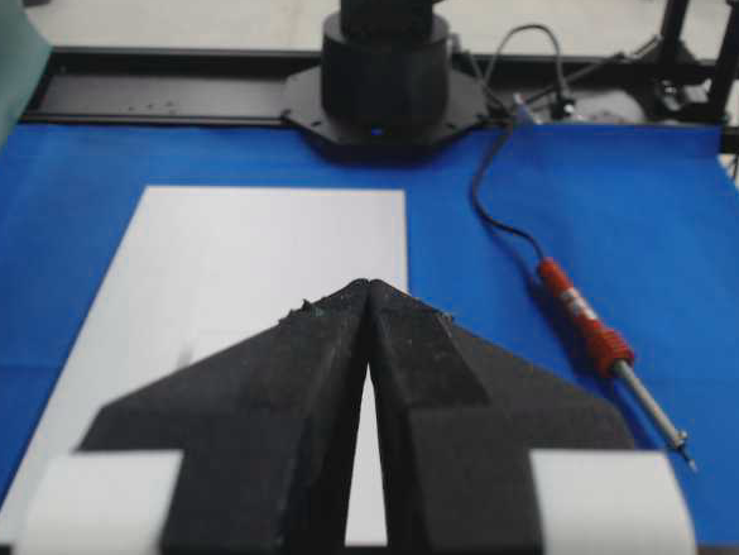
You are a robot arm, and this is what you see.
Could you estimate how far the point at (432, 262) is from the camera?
61 cm
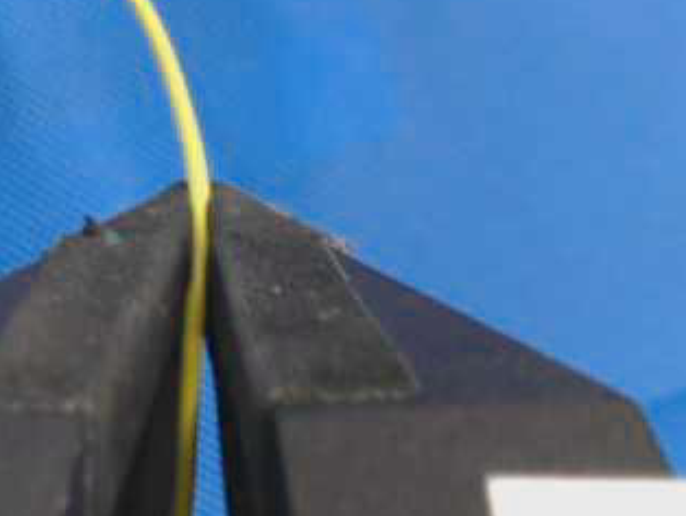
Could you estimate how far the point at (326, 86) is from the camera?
23 cm
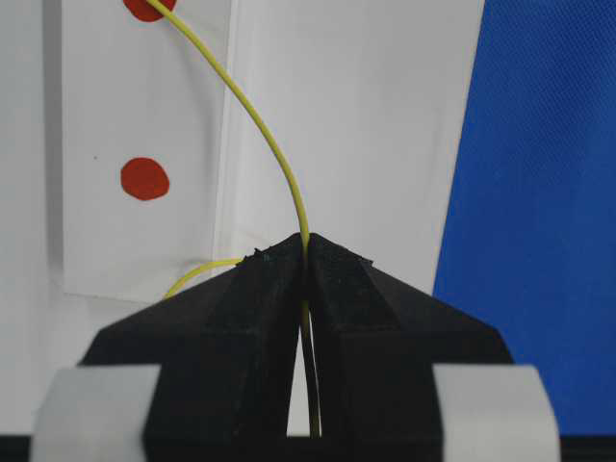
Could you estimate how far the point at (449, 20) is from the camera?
23 cm
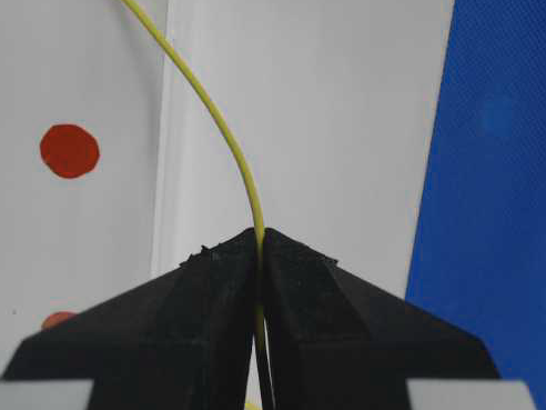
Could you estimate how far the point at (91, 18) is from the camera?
20 cm
